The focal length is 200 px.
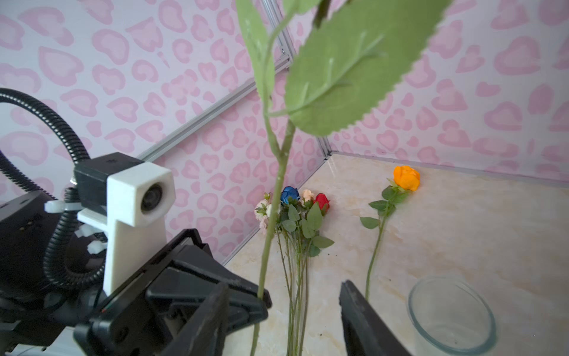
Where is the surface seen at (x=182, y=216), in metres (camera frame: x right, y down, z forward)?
(-0.332, 0.114, 0.657)

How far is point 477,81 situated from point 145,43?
78.7cm

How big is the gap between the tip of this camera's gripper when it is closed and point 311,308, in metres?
0.412

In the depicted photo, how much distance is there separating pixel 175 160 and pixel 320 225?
1.556ft

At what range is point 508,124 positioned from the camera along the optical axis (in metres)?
0.417

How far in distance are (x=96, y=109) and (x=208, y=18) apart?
38.4 cm

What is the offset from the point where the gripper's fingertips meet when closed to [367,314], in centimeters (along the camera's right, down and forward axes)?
(3.1, -0.6, -2.4)

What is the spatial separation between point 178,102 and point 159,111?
57 mm

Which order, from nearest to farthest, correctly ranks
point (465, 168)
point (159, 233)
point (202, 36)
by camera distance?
point (159, 233)
point (465, 168)
point (202, 36)

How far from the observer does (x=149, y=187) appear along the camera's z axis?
12.7 cm

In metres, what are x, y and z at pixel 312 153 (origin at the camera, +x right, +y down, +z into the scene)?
(0.135, -0.108, 0.905)

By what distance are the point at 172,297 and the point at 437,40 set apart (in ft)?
1.990

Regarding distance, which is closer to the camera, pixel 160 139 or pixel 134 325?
pixel 134 325

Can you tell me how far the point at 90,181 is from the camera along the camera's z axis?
11.6 cm

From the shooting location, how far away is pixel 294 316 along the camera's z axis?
1.447ft

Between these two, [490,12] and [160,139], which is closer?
[490,12]

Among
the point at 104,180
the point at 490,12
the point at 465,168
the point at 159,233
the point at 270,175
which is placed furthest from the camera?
the point at 270,175

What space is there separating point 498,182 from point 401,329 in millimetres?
382

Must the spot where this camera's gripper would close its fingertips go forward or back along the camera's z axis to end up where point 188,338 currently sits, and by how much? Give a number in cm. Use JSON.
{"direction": "back", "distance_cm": 3.1}

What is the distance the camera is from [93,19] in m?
0.465

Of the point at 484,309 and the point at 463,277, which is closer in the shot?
the point at 484,309

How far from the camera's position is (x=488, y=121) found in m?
0.439

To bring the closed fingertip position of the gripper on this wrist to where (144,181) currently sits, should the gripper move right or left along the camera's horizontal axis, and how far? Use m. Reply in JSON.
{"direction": "left", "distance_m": 0.083}

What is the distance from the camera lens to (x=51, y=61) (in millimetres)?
445

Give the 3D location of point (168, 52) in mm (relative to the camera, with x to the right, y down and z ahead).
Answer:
(-317, -329, 553)

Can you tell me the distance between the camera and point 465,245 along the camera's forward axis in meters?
0.390

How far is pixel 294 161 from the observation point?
86.2 cm
